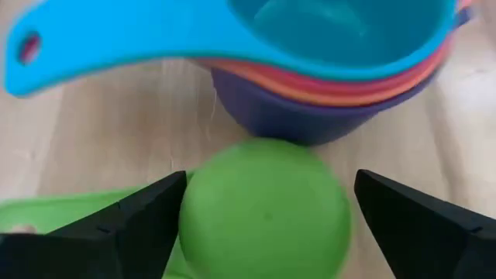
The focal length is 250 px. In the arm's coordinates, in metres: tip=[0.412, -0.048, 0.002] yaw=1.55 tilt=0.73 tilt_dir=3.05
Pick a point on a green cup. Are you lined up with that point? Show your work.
Green cup: pixel (263, 209)
Going straight down, the gripper lands at: (273, 185)
Gap right in the image ≈ -0.008 m
Gap up in the image ≈ -0.013 m
Image right, in the arm's axes = (cos(yaw), sin(yaw)) = (cos(1.55), sin(1.55)) = (0.021, 1.000)
Image up, in the arm's axes = (-sin(yaw), cos(yaw)) = (-1.000, 0.021)
Move = gap right × image right + gap up × image up = -0.008 × (0.021, 1.000) + (-0.013) × (-1.000, 0.021) = (0.013, -0.008) m
New position = tip + move = (0.412, -0.048) + (0.013, -0.008) = (0.425, -0.056) m
Length of the move = √(0.013² + (-0.008)²) = 0.015 m
Lined up (within 0.02 m)? 0.015 < 0.02, so yes
